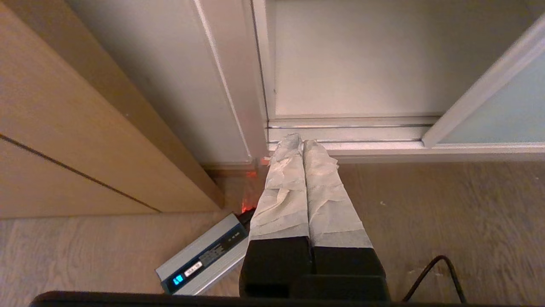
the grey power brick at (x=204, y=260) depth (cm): 56
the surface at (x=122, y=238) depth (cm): 64
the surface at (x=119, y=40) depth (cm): 35
